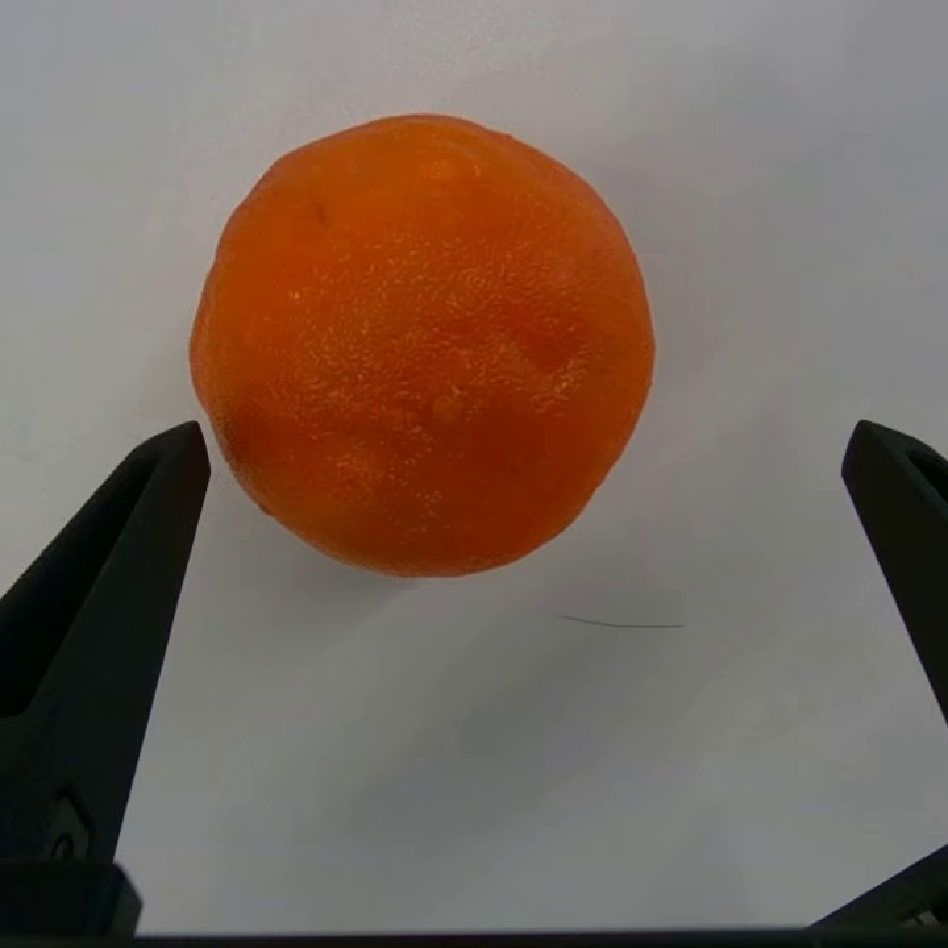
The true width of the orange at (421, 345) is 7 cm.
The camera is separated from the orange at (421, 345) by 11 cm.
